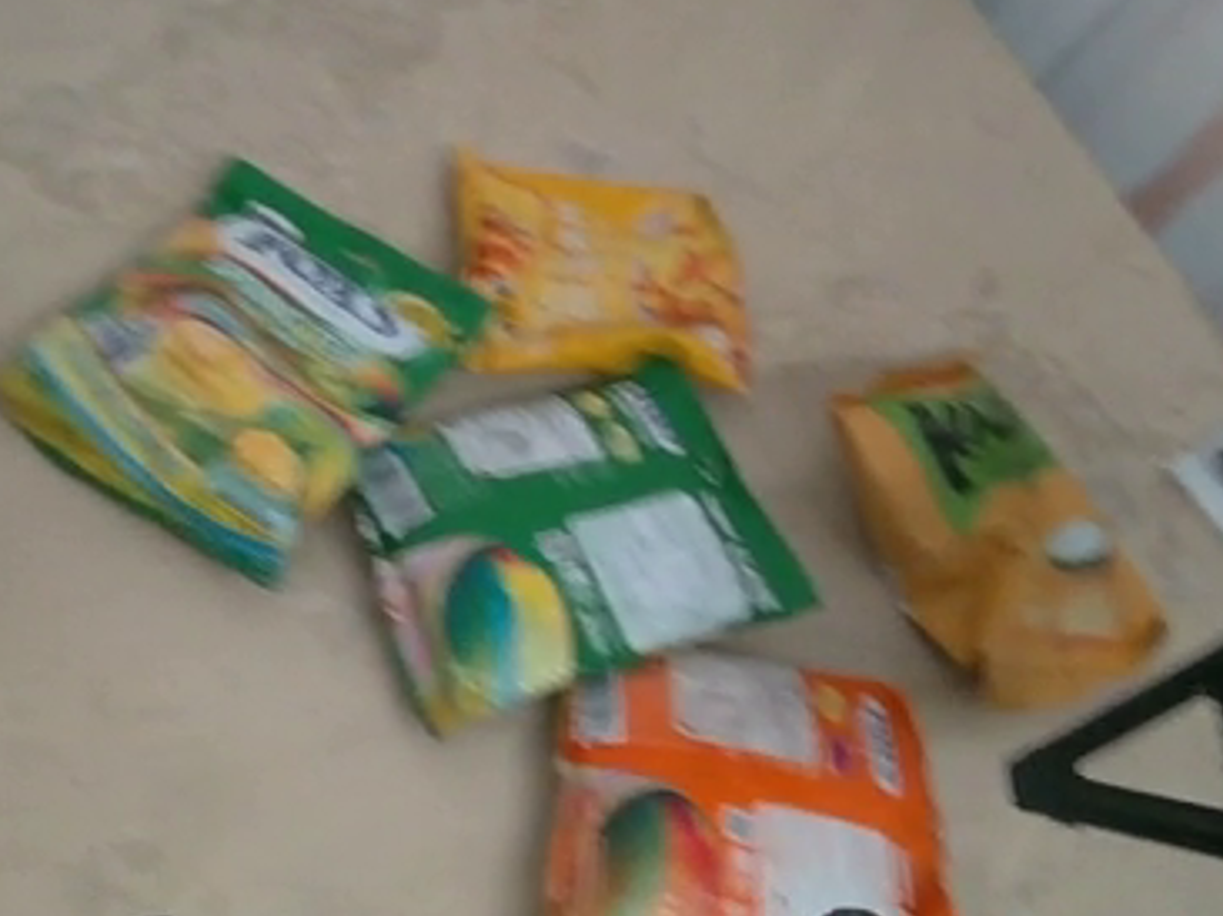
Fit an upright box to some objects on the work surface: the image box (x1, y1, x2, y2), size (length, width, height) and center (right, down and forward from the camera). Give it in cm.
1. green snack bag: [354, 358, 815, 732], [16.8, 12.2, 3.5], [-2.0, 3.2, 52.3] cm
2. brown snack bag: [832, 358, 1166, 709], [16.5, 12.1, 5.3], [17.3, 3.7, 61.2] cm
3. orange snack bag: [458, 150, 749, 391], [13.5, 11.6, 3.2], [-0.3, -8.2, 61.2] cm

